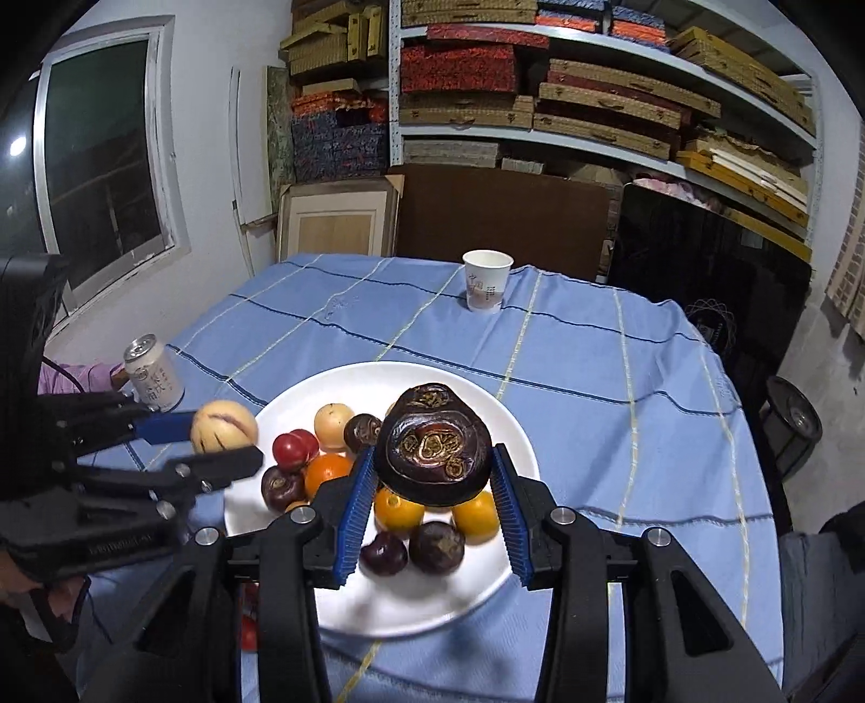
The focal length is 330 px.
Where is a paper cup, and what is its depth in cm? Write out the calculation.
Pixel: (487, 267)
Edges: (466, 280), (506, 280)
Span in the image = 506 − 466 = 40 px
Physical span ≈ 5.9 cm
Distance = focal length × physical span / span in the image = 330 × 5.9 / 40 = 48.7 cm
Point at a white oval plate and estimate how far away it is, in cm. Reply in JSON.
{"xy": [410, 601], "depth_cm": 18.7}
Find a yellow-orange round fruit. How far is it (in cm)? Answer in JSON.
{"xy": [223, 425], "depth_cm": 14.0}
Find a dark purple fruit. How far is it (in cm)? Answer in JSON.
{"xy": [437, 548], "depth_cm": 20.4}
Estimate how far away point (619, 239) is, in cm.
100.5
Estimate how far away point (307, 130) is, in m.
1.253
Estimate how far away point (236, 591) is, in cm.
5.4
